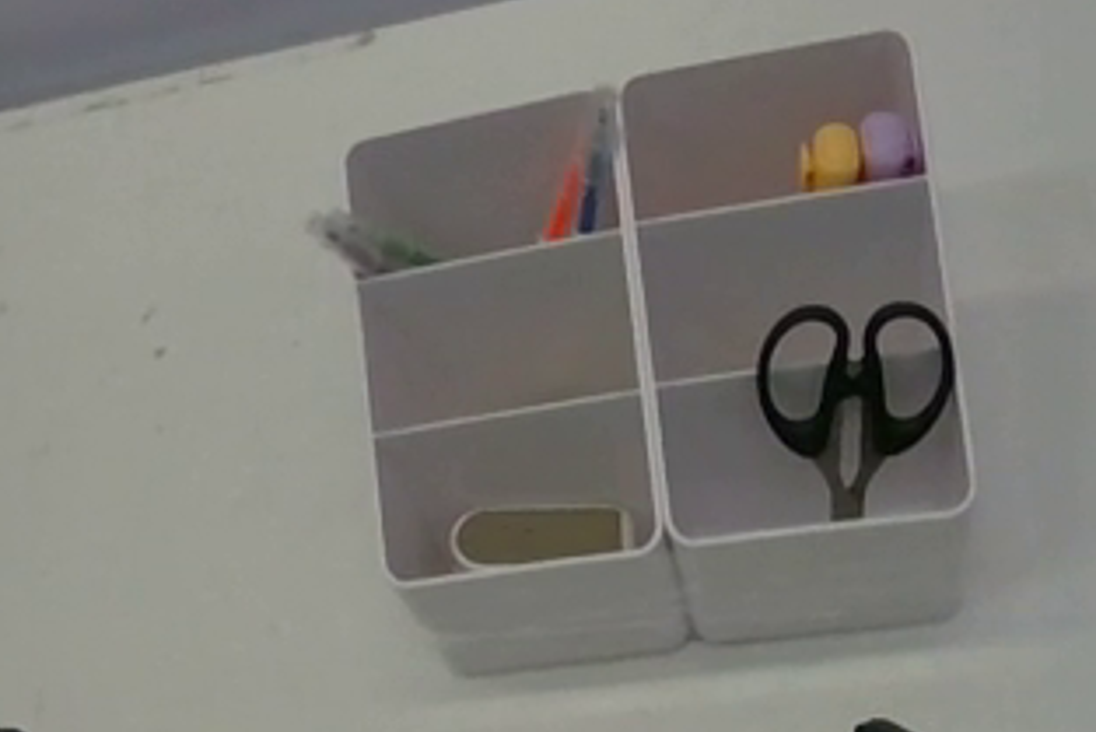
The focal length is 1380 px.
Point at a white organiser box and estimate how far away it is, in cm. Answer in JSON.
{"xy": [544, 373], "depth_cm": 50.9}
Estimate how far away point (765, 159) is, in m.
0.467
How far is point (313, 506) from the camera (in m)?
0.576
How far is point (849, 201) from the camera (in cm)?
43.8
